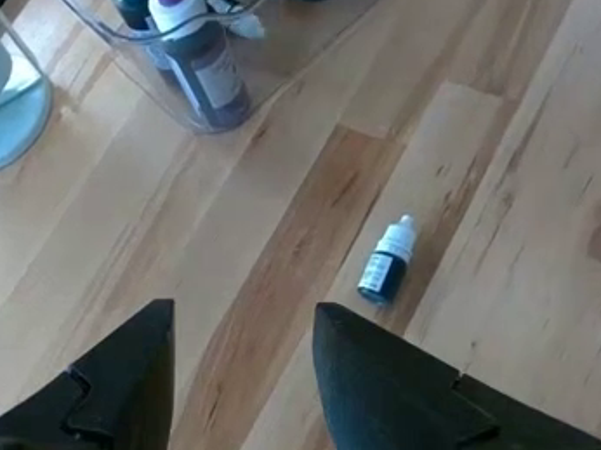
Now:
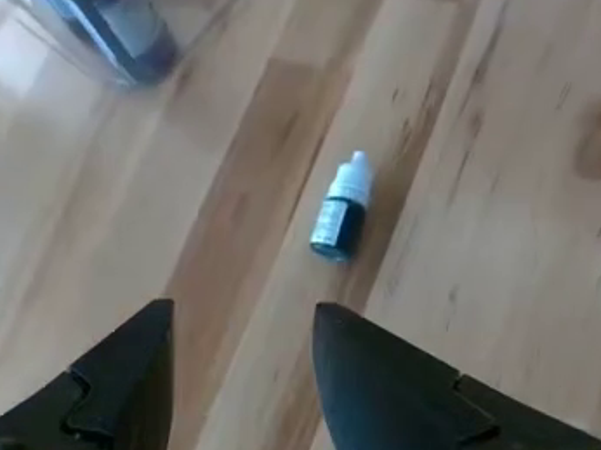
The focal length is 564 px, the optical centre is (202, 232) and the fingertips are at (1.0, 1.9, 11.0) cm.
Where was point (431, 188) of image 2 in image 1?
[464, 253]
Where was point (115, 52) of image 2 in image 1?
[200, 102]
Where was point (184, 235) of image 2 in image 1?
[249, 267]
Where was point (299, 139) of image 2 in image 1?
[356, 197]
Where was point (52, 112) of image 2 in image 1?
[142, 148]
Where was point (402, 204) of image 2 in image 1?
[437, 264]
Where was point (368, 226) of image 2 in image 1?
[407, 279]
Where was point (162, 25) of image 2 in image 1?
[241, 84]
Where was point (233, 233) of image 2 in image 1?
[291, 271]
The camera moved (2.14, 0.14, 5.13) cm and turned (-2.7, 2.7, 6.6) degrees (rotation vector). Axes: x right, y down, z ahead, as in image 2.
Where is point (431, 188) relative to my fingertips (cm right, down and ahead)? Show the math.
In image 1: (464, 253)
Lens distortion: small
With the camera's turn undone = (464, 253) rotated by (2.7, -2.7, -6.6) degrees = (432, 198)
Disparity in y = 198 - 188 = 10 px
Pixels from centre = 198 - 232 = -34 px
Depth = (focal length × move down - pixels from centre × move ahead) / disparity = (564 × 0.14 - (-34) × 5.13) / 10 = (78.96 - (-174.42)) / 10 = 253.38 / 10 = 25.3 cm
Right of the camera = (x - centre x) × depth / focal length = (431 - 202) × 25.3 / 564 = 10.3 cm
Down from the camera = (y - centre y) × depth / focal length = (188 - 232) × 25.3 / 564 = -2.0 cm
From the fingertips = (right, down, depth) - fingertips = (10.3, -2.0, 25.3) - (1.0, 1.9, 11.0) = (9.3, -3.9, 14.3) cm
Would closing now pinch that exact spot? no
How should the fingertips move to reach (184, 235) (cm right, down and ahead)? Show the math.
In image 1: (249, 267)
Lens distortion: small
With the camera's turn undone = (249, 267) rotated by (2.7, -2.7, -6.6) degrees = (224, 236)
Disparity in x = 224 - 184 = 40 px
Pixels from centre = 224 - 202 = 22 px
Depth = (focal length × move right - pixels from centre × move ahead) / disparity = (564 × 2.14 - 22 × 5.13) / 40 = (1206.96 - 112.86) / 40 = 1094.1 / 40 = 27.4 cm
Right of the camera = (x - centre x) × depth / focal length = (184 - 202) × 27.4 / 564 = -0.9 cm
Down from the camera = (y - centre y) × depth / focal length = (235 - 232) × 27.4 / 564 = 0.1 cm
From the fingertips = (right, down, depth) - fingertips = (-0.9, 0.1, 27.4) - (1.0, 1.9, 11.0) = (-1.9, -1.8, 16.4) cm
Would closing now pinch that exact spot? no
